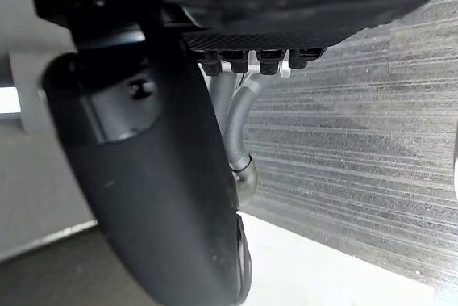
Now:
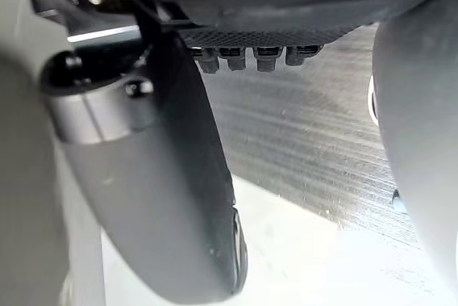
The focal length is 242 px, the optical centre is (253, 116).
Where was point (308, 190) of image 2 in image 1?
[388, 246]
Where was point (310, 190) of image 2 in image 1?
[390, 246]
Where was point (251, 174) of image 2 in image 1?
[317, 232]
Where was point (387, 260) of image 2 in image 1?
out of view
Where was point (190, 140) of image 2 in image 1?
on the gripper
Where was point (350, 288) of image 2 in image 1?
out of view
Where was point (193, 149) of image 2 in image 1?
on the gripper
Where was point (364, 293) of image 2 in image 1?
out of view
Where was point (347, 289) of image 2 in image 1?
out of view
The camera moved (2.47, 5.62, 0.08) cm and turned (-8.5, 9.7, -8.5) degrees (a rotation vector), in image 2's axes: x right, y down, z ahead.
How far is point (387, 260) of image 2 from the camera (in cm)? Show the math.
Match in image 1: out of view, so can't triangulate
Depth ≈ 60.0 cm
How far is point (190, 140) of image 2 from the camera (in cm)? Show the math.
Match in image 1: it moves with the camera, so can't triangulate
Depth ≈ 6.3 cm
